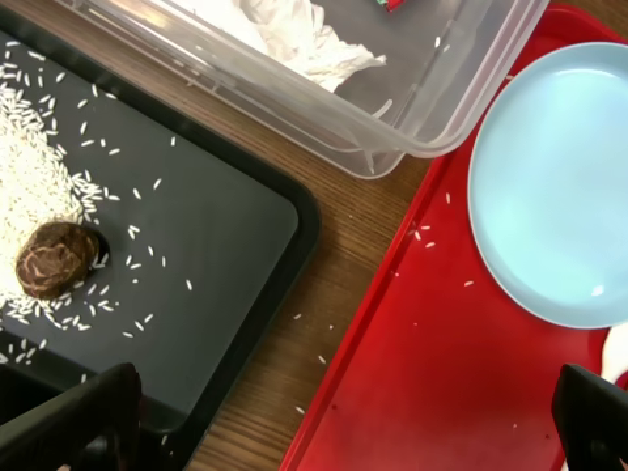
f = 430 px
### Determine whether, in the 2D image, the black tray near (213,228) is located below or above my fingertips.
Above

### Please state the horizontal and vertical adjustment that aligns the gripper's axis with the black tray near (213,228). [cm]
Left by 8.2 centimeters, down by 3.5 centimeters

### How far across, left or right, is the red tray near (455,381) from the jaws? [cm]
Right by 7.2 centimeters

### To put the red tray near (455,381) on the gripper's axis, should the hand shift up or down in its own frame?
Down

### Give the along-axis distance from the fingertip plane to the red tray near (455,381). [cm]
Roughly 14.6 centimeters

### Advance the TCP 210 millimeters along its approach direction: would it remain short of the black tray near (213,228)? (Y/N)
N

